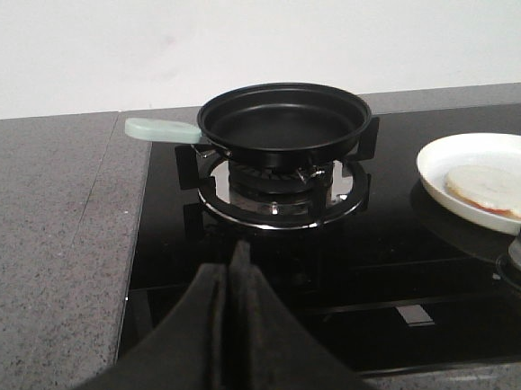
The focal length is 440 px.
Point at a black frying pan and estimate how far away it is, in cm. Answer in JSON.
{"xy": [278, 126], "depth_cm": 47.0}
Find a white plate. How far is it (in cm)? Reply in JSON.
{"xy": [496, 150], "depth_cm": 49.5}
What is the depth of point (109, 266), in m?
0.379
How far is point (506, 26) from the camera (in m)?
0.686
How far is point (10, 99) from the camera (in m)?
0.677
